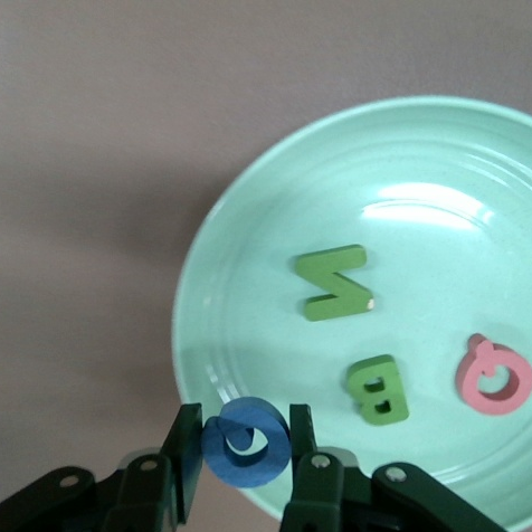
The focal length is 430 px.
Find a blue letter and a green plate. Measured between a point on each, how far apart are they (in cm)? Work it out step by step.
Blue letter: pixel (245, 444), depth ≈ 14.3 cm
Green plate: pixel (249, 269), depth ≈ 19.3 cm
Gap in the image plane ≈ 5.8 cm
Depth gap = 19.3 - 14.3 = 5.0 cm
Straight-line distance = √(gap in the image plane² + depth gap²) = √(5.8² + 5.0²) = 7.7 cm
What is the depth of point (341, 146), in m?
0.17
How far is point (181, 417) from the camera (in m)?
0.15
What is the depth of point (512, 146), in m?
0.17
